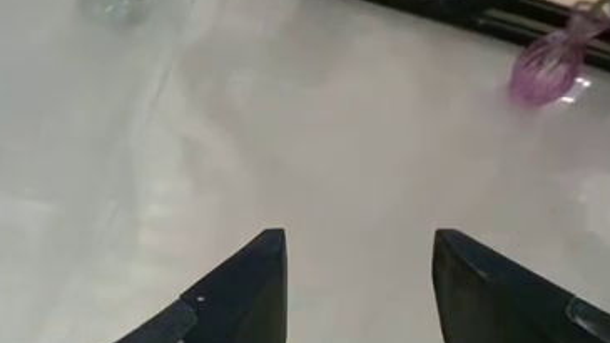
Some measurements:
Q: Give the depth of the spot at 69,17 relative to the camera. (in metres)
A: 0.485 metres
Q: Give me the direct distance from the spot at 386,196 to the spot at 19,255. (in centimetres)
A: 28.1 centimetres
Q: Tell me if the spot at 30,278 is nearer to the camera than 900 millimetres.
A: Yes
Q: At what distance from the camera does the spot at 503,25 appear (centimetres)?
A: 58.8 centimetres
